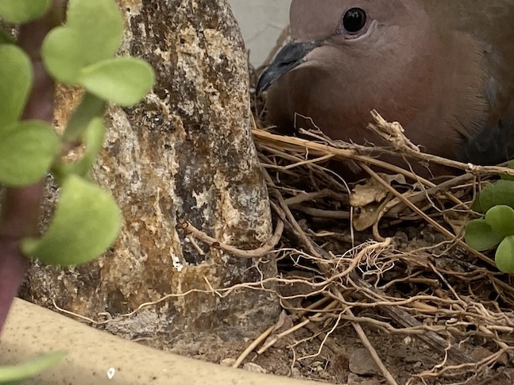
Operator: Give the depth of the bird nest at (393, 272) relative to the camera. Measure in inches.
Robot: 21.8
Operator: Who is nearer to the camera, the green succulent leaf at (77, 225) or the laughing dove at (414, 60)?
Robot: green succulent leaf
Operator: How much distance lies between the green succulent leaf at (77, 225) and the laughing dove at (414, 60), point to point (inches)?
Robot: 13.4
